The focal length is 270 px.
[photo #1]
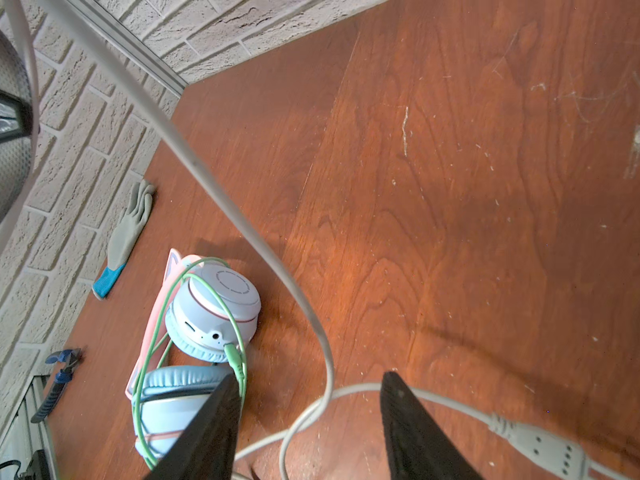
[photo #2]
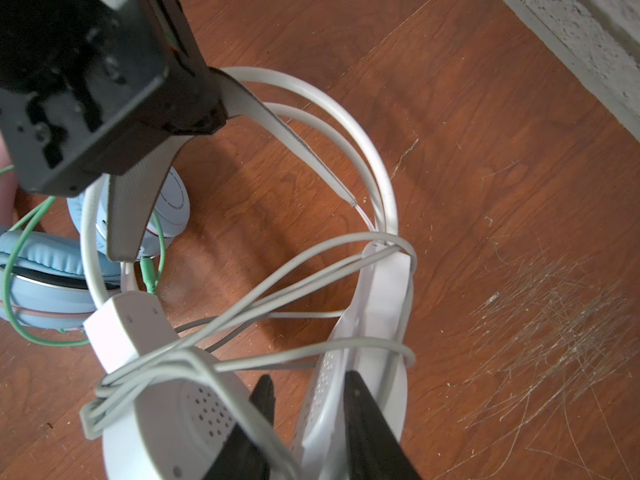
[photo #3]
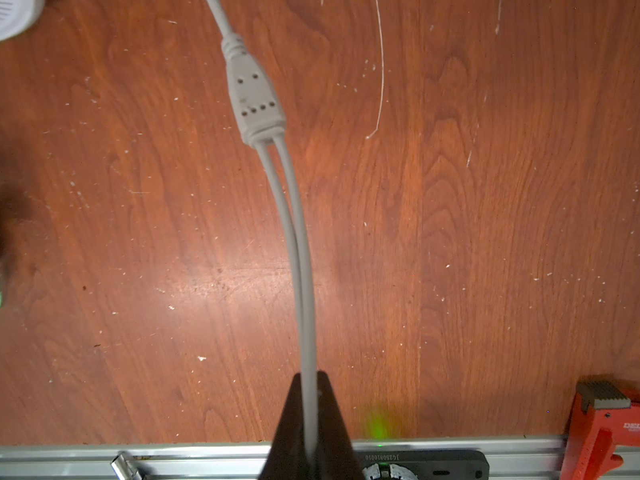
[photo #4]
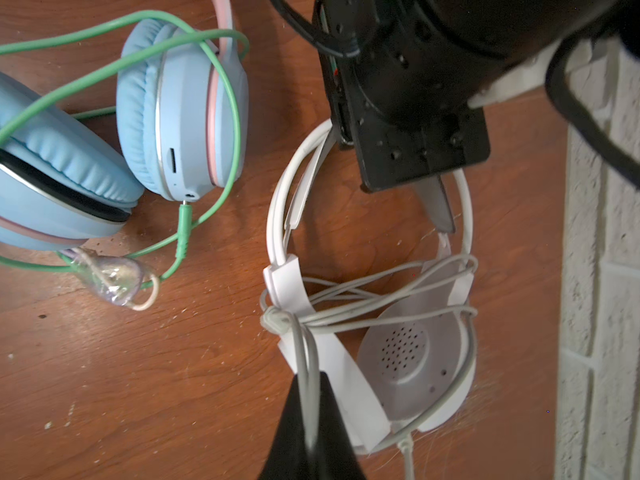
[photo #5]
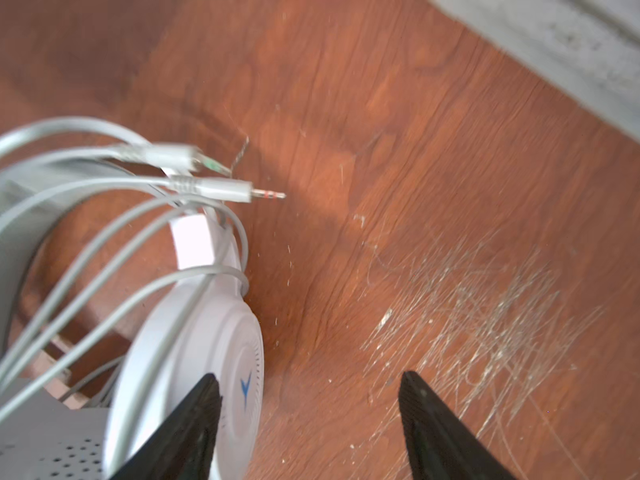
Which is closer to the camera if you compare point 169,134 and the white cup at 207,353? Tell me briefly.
The white cup at 207,353 is nearer.

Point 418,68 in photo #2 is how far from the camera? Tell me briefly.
Roughly 26.8 centimeters from the viewpoint.

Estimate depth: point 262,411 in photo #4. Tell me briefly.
Somewhere near 25.3 centimeters.

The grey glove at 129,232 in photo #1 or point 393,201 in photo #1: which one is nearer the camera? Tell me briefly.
Closer: point 393,201 in photo #1

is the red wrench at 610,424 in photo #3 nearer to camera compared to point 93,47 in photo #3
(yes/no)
no

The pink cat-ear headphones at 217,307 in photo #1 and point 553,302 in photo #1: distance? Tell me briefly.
approx 22.3 centimeters

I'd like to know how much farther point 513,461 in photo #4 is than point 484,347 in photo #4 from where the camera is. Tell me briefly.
The gap is 6.7 centimeters.

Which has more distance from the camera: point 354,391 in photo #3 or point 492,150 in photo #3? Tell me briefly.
It's point 354,391 in photo #3.

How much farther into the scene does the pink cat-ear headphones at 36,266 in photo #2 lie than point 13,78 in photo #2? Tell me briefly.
Around 9.6 centimeters, I think.

